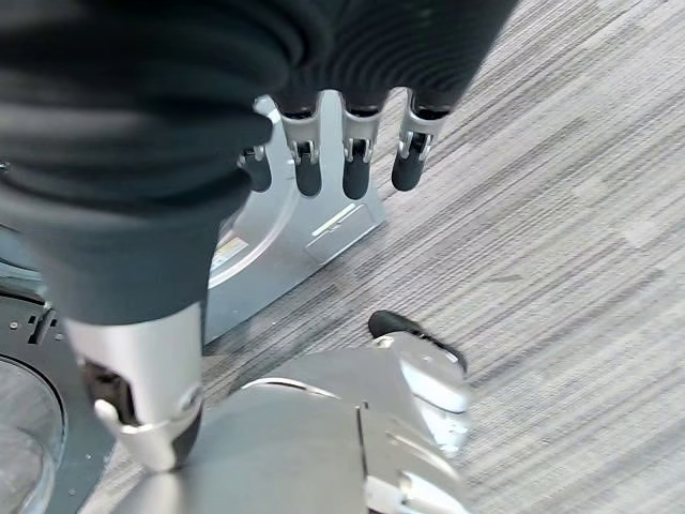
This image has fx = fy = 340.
Q: Which is the more faraway one, the spot at pixel column 473, row 144 or the spot at pixel column 146, row 372? Use a full sentence.
A: Looking at the spot at pixel column 473, row 144 and the spot at pixel column 146, row 372, the one further back is the spot at pixel column 473, row 144.
Q: What's the camera's distance to the spot at pixel column 643, row 115? Use a full sentence.
A: The z-distance from the camera to the spot at pixel column 643, row 115 is 22.5 in.
Q: Where along the depth axis is the spot at pixel column 663, row 475, counting from the camera? Use a full sentence.
A: The camera is separated from the spot at pixel column 663, row 475 by 17.9 in.
Q: The spot at pixel column 467, row 138 — depth? Use a full sentence.
A: The z-distance from the camera to the spot at pixel column 467, row 138 is 26.4 in.
Q: Work out how far the spot at pixel column 346, row 203 is from the camera's viewpoint. Use a full sentence.
A: Seen from the camera, the spot at pixel column 346, row 203 lies at a depth of 21.9 in.
Q: camera to the spot at pixel column 657, row 388 distance pls
Use a full sentence.
A: The distance from the camera to the spot at pixel column 657, row 388 comes out to 18.9 in.
Q: If I drew a straight line from the spot at pixel column 473, row 144 to the spot at pixel column 657, row 388, how long would it be? Use a full sentence.
A: Between the spot at pixel column 473, row 144 and the spot at pixel column 657, row 388, the distance is 19.4 in.
Q: distance the spot at pixel column 146, row 372 and the spot at pixel column 467, row 138
Use a full sentence.
A: The distance from the spot at pixel column 146, row 372 to the spot at pixel column 467, row 138 is 29.0 in.
